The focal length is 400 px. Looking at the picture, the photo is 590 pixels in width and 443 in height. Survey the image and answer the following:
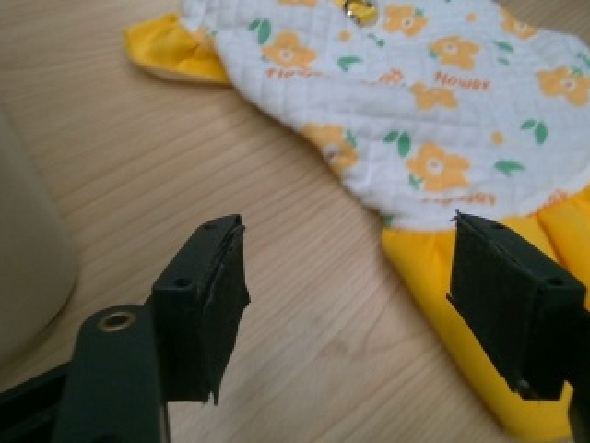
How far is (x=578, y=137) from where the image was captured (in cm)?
20.5

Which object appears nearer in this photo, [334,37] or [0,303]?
[0,303]

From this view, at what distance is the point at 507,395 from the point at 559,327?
0.07 metres

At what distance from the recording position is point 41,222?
128mm

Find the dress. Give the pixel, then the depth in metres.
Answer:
(471, 119), 0.210 metres

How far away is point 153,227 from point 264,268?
5.0 centimetres

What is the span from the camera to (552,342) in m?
0.07

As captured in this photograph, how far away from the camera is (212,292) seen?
3.00 inches

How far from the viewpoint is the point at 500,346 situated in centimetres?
8.1

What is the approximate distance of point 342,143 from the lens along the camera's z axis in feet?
0.62

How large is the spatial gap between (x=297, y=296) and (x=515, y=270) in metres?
0.09

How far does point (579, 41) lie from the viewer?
0.807ft

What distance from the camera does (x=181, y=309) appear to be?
0.227ft

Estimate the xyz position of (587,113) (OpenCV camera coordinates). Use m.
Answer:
(0.159, -0.059, 0.211)

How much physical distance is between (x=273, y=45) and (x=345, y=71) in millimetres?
42

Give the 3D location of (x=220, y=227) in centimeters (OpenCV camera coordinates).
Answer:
(-1.7, 0.2, 9.3)

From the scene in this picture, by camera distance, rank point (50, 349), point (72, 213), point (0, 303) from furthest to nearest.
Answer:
1. point (72, 213)
2. point (50, 349)
3. point (0, 303)

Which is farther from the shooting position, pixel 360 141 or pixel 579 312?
pixel 360 141
